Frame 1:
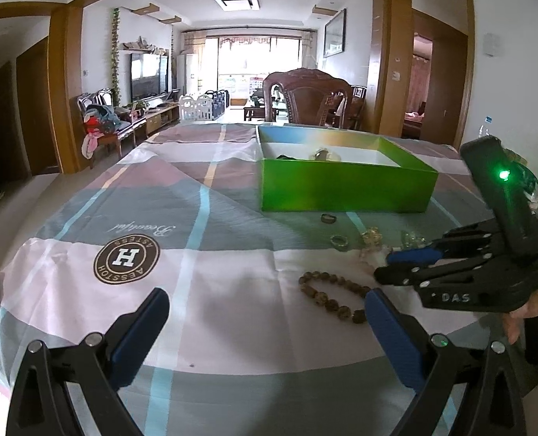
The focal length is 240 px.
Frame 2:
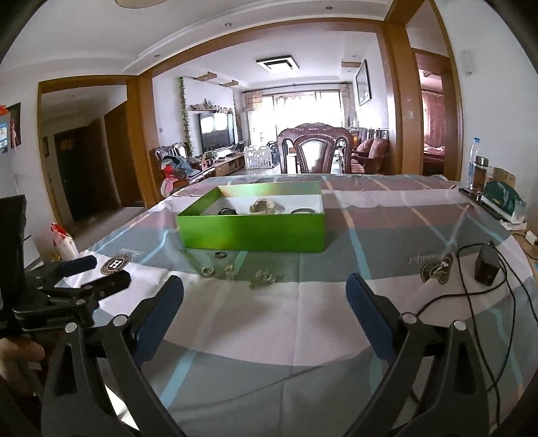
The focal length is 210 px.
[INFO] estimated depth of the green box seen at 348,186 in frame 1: 1 ft
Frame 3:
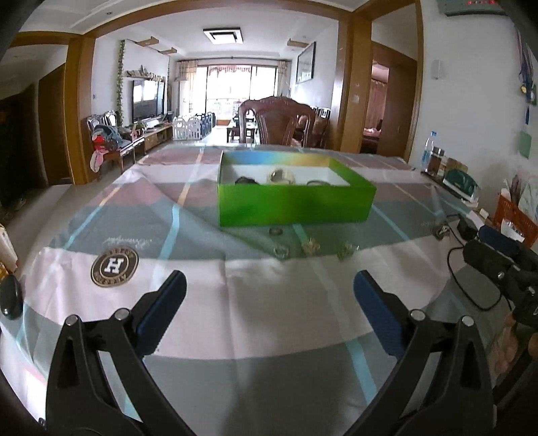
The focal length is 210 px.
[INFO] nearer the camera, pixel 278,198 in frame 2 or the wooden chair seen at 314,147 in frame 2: pixel 278,198 in frame 2
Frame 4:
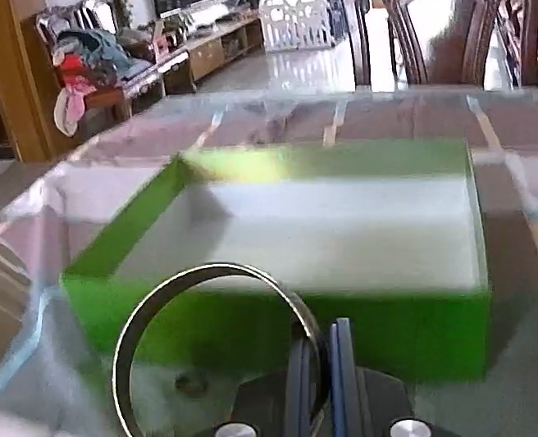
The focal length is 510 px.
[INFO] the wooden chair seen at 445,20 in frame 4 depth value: 3 ft
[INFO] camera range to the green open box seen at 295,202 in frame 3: 1 ft
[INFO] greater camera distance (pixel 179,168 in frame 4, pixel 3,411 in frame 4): pixel 179,168 in frame 4
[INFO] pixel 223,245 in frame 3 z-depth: 1 ft
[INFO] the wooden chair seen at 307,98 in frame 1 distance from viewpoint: 4 ft
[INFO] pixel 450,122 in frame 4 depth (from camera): 2 ft
